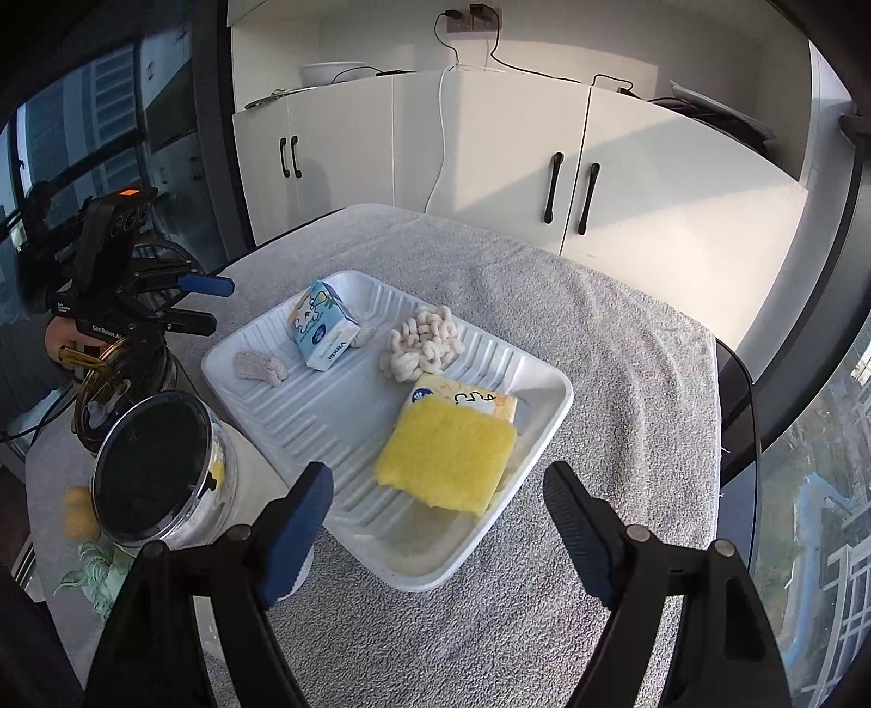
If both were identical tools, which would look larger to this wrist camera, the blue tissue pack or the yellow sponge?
The yellow sponge
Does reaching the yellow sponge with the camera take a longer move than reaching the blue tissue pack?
No
